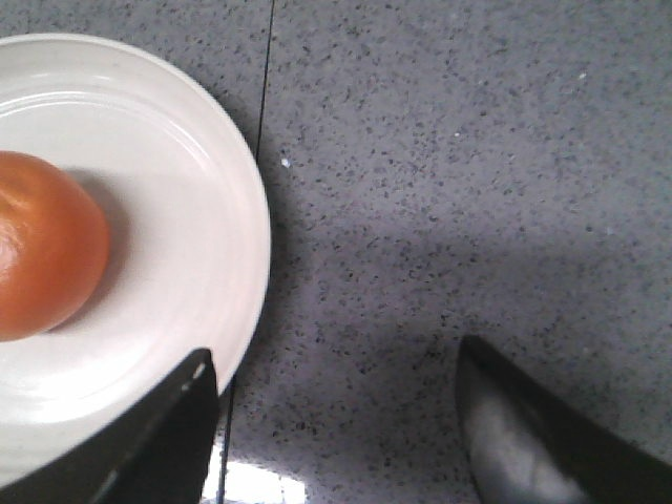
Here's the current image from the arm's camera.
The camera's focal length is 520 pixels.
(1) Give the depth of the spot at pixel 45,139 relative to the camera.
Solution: About 0.249 meters from the camera.
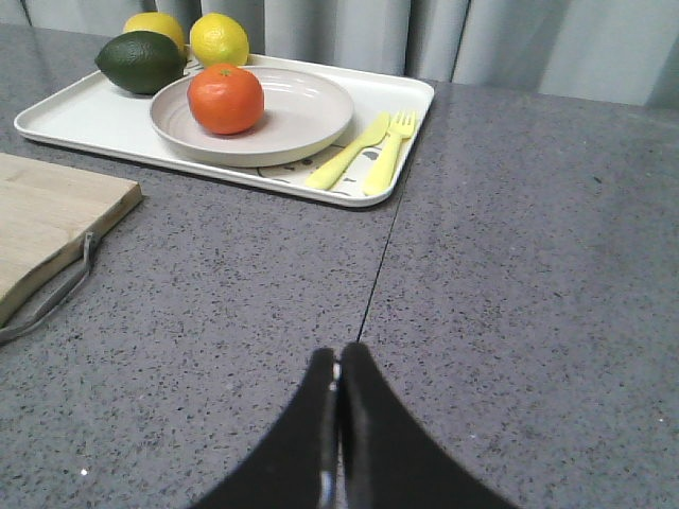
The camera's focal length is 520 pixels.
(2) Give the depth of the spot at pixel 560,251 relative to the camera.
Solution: About 0.403 meters from the camera.
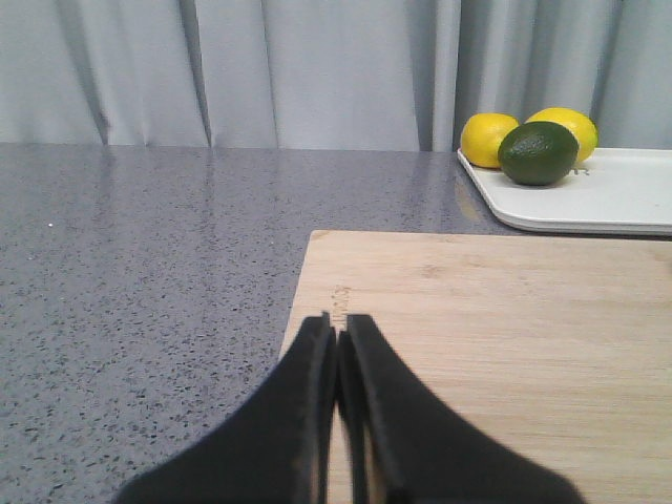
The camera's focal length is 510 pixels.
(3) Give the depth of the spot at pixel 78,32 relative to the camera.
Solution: About 0.631 meters from the camera.
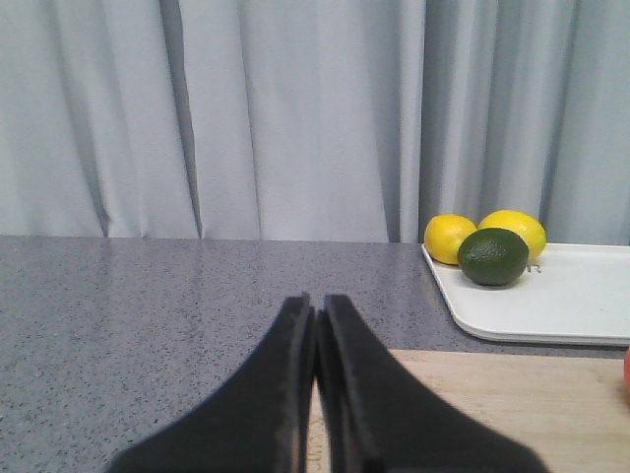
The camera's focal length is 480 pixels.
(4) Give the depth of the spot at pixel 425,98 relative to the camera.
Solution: About 0.680 meters from the camera.
